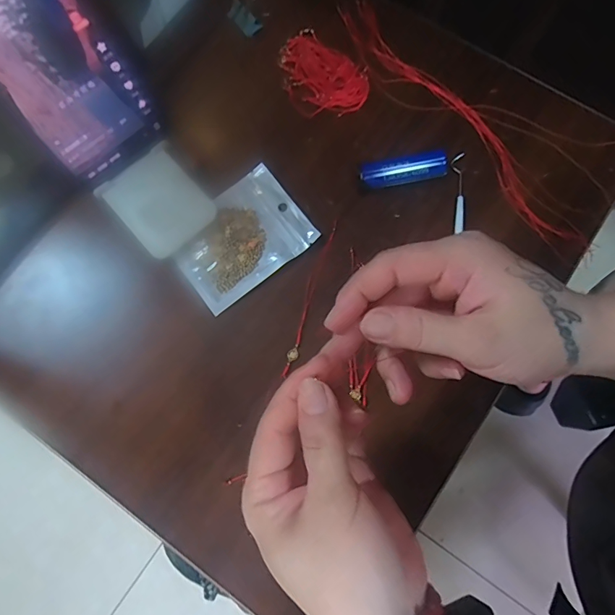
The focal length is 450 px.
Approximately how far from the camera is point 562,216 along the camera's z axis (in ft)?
1.196

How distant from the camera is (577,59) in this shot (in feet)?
2.023

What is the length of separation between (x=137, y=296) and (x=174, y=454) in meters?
0.129

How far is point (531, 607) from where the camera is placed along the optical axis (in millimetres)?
678

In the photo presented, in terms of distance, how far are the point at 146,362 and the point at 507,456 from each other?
60.5 centimetres

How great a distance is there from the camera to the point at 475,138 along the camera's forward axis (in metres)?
0.381

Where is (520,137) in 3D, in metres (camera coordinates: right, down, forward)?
(0.183, -0.146, 0.383)

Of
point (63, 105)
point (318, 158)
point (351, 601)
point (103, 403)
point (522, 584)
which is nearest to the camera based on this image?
point (351, 601)

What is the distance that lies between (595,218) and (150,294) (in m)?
0.367

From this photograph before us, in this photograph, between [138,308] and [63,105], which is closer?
[63,105]

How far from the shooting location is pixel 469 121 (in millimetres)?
385

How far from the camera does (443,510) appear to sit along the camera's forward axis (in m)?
0.717

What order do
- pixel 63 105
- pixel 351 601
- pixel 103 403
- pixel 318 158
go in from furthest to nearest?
pixel 318 158
pixel 103 403
pixel 63 105
pixel 351 601

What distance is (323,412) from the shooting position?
21.2cm

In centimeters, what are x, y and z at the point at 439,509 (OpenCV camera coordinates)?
(21.2, 32.4, 71.7)

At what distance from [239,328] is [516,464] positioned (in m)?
0.576

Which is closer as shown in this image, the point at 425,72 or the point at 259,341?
the point at 259,341

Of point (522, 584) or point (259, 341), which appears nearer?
point (259, 341)

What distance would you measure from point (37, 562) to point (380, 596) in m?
0.775

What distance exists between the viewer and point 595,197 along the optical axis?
1.200 ft

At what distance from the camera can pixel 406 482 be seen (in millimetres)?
333

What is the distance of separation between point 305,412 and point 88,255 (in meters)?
0.256

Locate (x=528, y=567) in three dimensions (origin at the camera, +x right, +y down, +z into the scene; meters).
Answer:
(0.342, 0.402, 0.691)
